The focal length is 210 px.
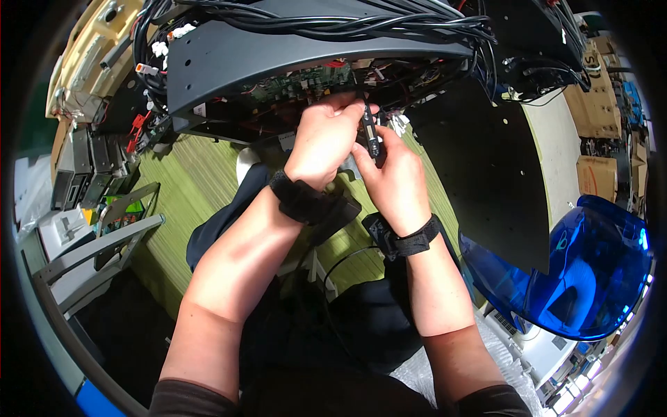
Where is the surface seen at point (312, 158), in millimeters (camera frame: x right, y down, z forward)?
(-23, -44, 192)

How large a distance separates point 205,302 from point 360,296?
0.986ft

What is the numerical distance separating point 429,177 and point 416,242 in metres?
0.270

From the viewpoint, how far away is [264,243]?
19.4cm

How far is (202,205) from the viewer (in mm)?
722

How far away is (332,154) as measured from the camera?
0.196 m

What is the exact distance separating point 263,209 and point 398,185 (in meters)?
0.140

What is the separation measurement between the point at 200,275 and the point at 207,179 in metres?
0.647

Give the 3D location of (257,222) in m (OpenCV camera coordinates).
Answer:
(-0.076, 0.015, 0.192)

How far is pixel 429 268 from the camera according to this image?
230 millimetres

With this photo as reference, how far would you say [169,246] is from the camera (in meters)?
0.745

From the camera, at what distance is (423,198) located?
9.13 inches

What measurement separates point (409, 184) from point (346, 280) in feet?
2.281

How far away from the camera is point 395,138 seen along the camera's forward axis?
0.239 m

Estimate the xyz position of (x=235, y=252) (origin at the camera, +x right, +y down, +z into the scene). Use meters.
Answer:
(-0.100, 0.044, 0.189)

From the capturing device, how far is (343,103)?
239mm

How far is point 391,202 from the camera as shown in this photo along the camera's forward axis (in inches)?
8.92

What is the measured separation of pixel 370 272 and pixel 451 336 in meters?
0.580
